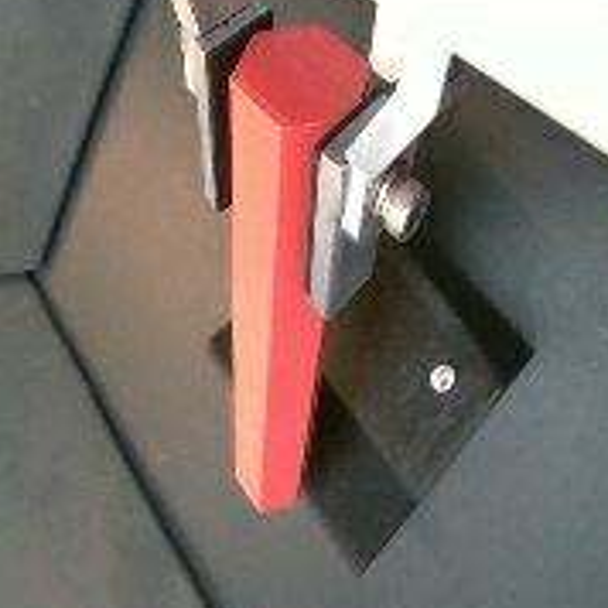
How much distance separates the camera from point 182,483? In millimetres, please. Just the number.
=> 354
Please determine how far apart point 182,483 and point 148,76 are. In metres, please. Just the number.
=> 0.206
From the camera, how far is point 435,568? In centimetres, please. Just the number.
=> 27.0
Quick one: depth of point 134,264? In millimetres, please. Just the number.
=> 366
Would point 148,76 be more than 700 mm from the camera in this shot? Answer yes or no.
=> No.
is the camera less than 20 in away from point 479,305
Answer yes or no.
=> Yes.
